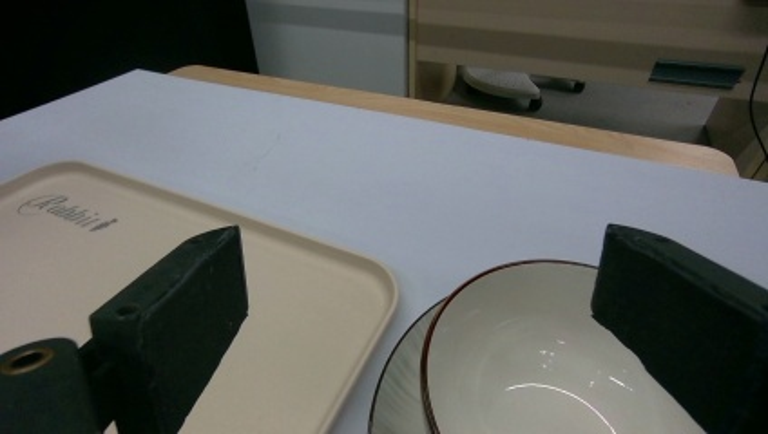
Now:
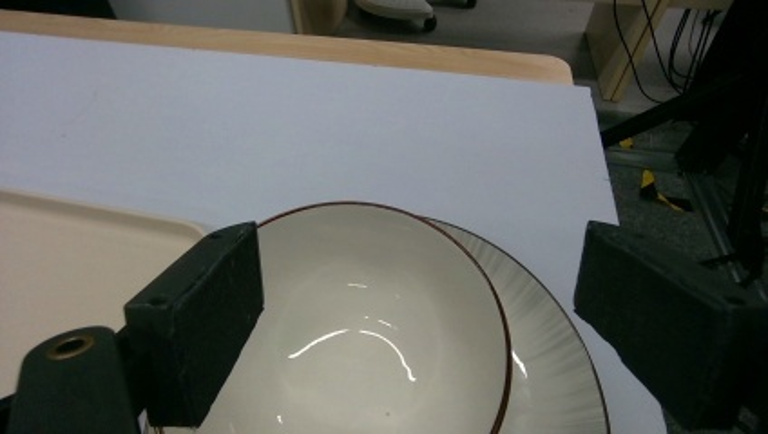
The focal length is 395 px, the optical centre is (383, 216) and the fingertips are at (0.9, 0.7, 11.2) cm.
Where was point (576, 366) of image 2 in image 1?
out of view
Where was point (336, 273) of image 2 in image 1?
[536, 329]
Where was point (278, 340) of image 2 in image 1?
[479, 381]
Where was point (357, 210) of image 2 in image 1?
[567, 269]
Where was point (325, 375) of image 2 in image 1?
[519, 425]
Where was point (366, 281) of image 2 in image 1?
[566, 338]
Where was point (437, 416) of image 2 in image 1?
out of view
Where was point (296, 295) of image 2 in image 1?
[497, 345]
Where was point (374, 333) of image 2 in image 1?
[565, 391]
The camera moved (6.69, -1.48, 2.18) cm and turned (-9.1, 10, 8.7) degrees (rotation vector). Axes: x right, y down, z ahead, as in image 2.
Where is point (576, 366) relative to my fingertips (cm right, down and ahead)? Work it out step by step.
Same point in image 1: out of view, so can't triangulate
Estimated depth ≈ 17.2 cm
Right of the camera = (x − centre x) × depth / focal length = (576 − 383) × 17.2 / 395 = 8.4 cm
Down from the camera = (y − centre y) × depth / focal length = (366 − 216) × 17.2 / 395 = 6.5 cm
From the fingertips = (right, down, depth) − fingertips = (8.4, 6.5, 17.2) − (0.9, 0.7, 11.2) = (7.5, 5.8, 6.0) cm
Between the fingers? no
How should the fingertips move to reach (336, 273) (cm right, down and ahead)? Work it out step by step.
Same point in image 1: (536, 329)
Lens distortion: small
Corrected for the turn = (536, 329) rotated by (9.1, -10, -8.7) degrees = (468, 242)
Shift in x = 468 − 336 = 132 px
Pixels from centre = 468 − 383 = 85 px
Depth = (focal length × move right − pixels from centre × move ahead) / shift = (395 × 6.69 − 85 × 2.18) / 132 = (2642.55 − 185.3) / 132 = 2457.25 / 132 = 18.6 cm
Right of the camera = (x − centre x) × depth / focal length = (336 − 383) × 18.6 / 395 = -2.2 cm
Down from the camera = (y − centre y) × depth / focal length = (273 − 216) × 18.6 / 395 = 2.7 cm
From the fingertips = (right, down, depth) − fingertips = (-2.2, 2.7, 18.6) − (0.9, 0.7, 11.2) = (-3.1, 2.0, 7.4) cm
Between the fingers? no
